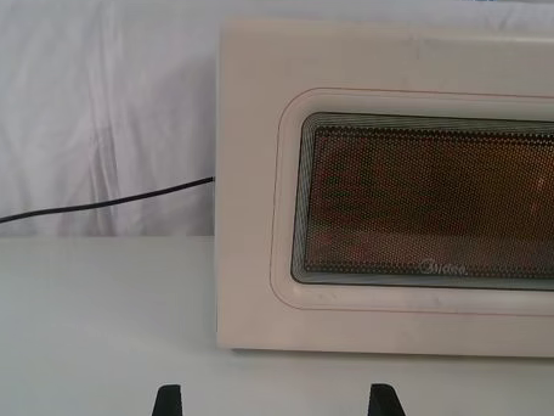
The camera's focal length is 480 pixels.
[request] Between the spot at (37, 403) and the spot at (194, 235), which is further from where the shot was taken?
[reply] The spot at (194, 235)
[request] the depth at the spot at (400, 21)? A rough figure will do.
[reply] Approx. 66 cm
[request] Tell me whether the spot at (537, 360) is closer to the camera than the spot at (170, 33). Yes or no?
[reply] Yes
